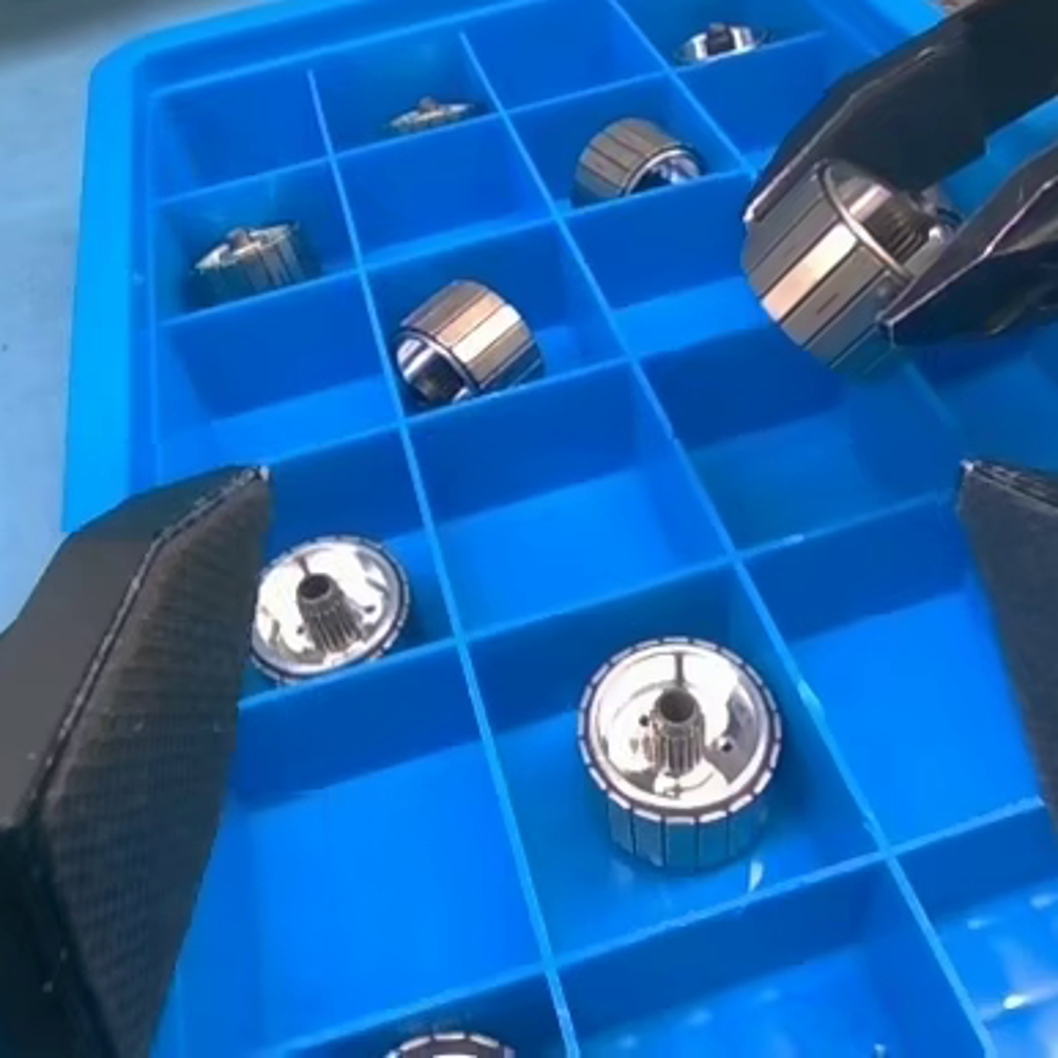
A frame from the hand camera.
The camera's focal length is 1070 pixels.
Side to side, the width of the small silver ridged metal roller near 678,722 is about 33 mm.
